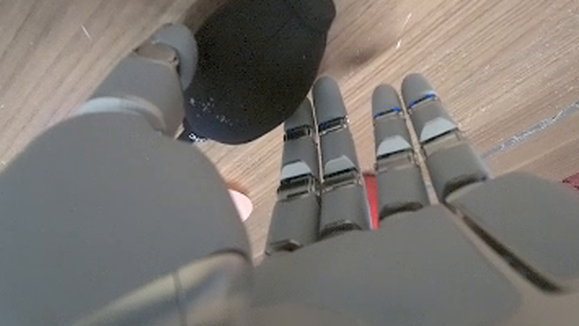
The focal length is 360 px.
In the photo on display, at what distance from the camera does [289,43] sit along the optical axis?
5.30 inches

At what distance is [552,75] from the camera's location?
28.7 centimetres

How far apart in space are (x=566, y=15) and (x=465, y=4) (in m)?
0.084

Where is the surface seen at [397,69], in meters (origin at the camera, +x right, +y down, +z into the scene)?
(0.068, -0.055, 0.229)

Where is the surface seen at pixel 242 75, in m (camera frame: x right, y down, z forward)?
(-0.018, -0.031, 0.138)

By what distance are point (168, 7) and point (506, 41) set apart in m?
0.211

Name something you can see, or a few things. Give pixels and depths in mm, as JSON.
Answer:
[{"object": "air blower", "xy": [255, 61], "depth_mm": 136}]

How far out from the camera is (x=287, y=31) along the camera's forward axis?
0.133 meters

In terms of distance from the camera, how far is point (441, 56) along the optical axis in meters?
0.231

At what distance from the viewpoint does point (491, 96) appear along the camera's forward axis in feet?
0.955

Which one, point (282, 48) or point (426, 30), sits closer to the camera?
point (282, 48)

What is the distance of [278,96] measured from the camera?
14.3 cm

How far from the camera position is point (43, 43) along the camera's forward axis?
15.2cm

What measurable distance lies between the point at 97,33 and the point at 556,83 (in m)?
0.338

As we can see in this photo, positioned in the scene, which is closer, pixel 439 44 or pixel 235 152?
pixel 439 44

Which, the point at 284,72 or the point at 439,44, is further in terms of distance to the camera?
the point at 439,44

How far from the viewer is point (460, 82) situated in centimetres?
26.1
